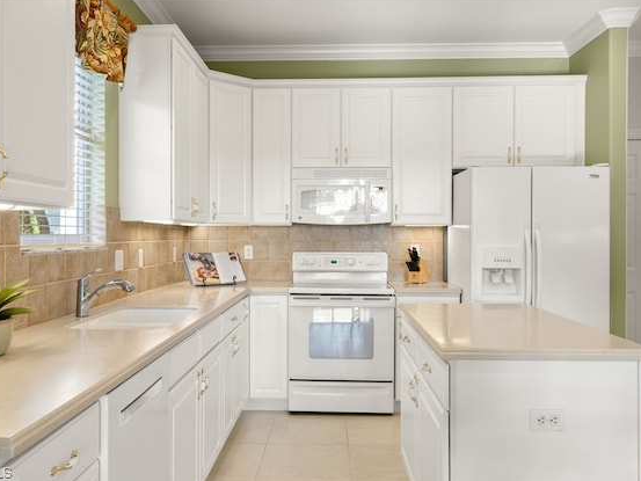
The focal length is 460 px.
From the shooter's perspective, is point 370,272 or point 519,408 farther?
point 370,272

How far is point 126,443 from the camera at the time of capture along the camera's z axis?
1.32 meters

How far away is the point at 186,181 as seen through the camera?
2940mm

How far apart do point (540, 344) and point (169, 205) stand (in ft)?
6.70

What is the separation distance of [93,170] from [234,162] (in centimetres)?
130

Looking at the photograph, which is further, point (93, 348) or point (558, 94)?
point (558, 94)

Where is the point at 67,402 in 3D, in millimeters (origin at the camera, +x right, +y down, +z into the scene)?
(-554, 356, 994)

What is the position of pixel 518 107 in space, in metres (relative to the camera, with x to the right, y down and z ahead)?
(1.54, -1.04, 3.67)

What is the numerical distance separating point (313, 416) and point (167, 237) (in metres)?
1.72

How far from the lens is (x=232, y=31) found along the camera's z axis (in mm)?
3538

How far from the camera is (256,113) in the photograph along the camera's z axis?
12.1 ft

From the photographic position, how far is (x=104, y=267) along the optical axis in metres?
2.48

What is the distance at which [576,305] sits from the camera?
329cm

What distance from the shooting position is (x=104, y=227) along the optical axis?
98.8 inches

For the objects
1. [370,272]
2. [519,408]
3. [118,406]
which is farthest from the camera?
[370,272]

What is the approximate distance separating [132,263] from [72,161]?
1.37 metres

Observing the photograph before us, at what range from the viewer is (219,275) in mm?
3488

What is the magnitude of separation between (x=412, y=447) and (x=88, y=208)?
6.71 feet

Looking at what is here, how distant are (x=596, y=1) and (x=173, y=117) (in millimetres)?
2920

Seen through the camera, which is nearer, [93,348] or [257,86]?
[93,348]

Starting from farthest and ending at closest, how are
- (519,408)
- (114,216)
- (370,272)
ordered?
1. (370,272)
2. (114,216)
3. (519,408)

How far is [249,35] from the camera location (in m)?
3.61

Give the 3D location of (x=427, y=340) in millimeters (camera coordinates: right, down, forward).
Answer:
(399, 374, 1752)
